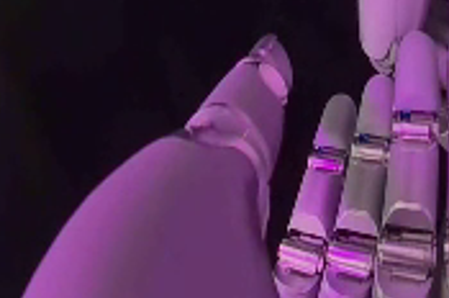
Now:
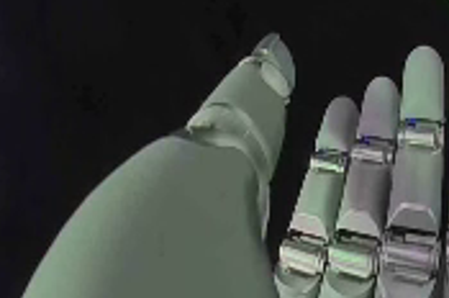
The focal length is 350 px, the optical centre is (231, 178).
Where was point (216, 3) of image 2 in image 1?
[212, 58]
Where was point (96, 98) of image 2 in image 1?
[86, 134]
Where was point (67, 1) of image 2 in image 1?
[67, 30]
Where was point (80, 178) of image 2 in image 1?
[65, 211]
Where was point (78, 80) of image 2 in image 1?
[70, 113]
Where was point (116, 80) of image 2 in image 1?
[108, 120]
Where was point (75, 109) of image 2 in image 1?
[65, 141]
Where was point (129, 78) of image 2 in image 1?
[121, 119]
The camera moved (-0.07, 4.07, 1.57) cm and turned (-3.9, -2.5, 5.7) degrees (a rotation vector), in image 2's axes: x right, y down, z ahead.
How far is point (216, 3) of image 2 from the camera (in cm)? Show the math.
Same point in image 1: (212, 58)
Lens distortion: too large to triangulate
Estimated depth ≈ 66.5 cm
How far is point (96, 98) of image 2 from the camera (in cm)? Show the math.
Same point in image 1: (86, 134)
Lens distortion: too large to triangulate
Estimated depth ≈ 70.3 cm
